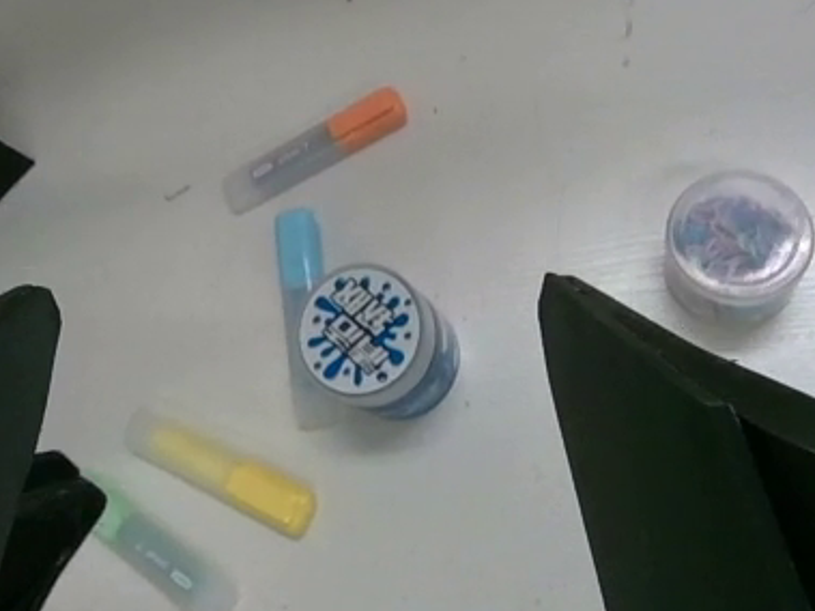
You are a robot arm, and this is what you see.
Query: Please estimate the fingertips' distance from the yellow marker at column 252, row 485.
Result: 31.8 cm
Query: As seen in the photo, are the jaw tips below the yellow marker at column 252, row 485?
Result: no
